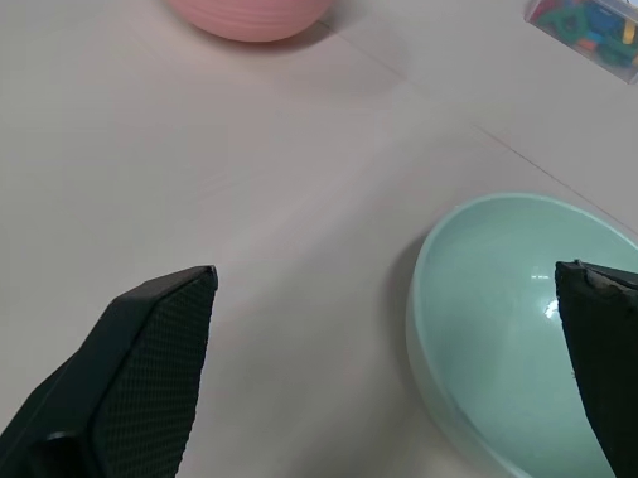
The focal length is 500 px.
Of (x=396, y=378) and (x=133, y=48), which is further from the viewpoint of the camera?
(x=133, y=48)

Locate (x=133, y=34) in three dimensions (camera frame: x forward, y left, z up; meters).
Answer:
(0.315, 0.117, 0.129)

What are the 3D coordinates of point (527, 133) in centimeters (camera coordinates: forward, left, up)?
(35.4, -15.2, 7.7)

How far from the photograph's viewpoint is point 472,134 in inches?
13.28

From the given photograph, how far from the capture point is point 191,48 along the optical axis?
1.047 feet

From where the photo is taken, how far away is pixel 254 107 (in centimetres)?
30.1

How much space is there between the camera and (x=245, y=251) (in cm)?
24.3

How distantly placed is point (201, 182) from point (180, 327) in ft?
0.613

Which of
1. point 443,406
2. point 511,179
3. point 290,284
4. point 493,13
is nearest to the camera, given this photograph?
point 443,406

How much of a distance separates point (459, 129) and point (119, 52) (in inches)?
8.82

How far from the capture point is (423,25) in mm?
404

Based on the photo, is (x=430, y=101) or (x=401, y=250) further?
(x=430, y=101)

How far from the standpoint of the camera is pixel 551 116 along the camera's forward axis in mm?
373

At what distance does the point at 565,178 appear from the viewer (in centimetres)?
33.4

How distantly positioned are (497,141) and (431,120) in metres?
0.049

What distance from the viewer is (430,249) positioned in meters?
0.217

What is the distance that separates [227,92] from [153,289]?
0.241m
